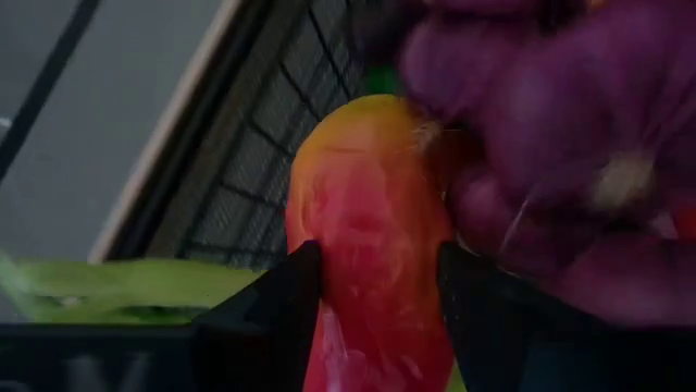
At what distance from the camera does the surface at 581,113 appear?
about 3 inches

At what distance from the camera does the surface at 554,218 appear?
about 3 inches

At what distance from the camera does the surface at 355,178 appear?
about 4 inches

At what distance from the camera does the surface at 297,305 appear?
about 3 inches

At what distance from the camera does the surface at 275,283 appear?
about 3 inches

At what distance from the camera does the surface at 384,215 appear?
about 4 inches

